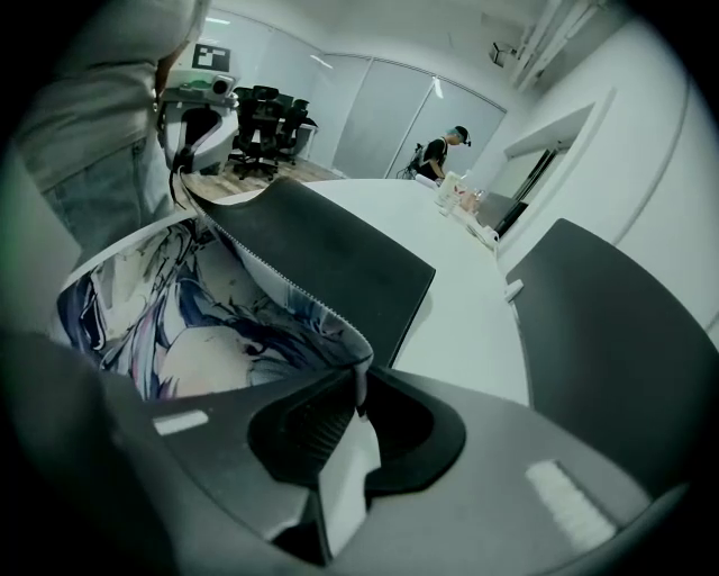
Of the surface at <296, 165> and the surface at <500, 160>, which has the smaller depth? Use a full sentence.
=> From the camera's viewpoint, the closer of the surface at <296, 165> and the surface at <500, 160> is the surface at <500, 160>.
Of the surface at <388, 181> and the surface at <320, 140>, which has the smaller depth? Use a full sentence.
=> From the camera's viewpoint, the closer of the surface at <388, 181> and the surface at <320, 140> is the surface at <388, 181>.
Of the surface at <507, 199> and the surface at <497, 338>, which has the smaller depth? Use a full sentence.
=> From the camera's viewpoint, the closer of the surface at <507, 199> and the surface at <497, 338> is the surface at <497, 338>.
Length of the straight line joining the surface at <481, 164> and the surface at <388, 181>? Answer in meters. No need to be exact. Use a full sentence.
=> From the surface at <481, 164> to the surface at <388, 181> it is 2.5 m.
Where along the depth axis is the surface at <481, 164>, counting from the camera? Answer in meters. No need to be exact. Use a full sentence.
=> Along the camera's viewing axis, the surface at <481, 164> is 2.0 m out.
